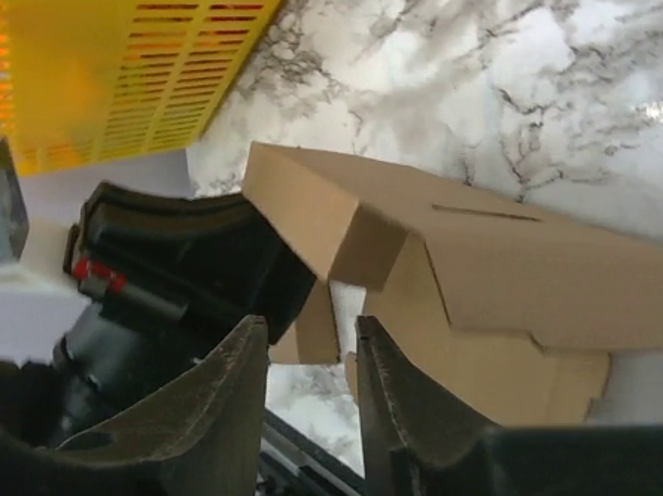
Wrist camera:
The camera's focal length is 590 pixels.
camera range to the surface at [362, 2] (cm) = 34.5
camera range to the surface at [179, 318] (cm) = 24.9
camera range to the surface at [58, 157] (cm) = 56.0
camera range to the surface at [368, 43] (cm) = 34.6
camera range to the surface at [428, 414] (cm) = 8.4
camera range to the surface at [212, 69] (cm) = 48.8
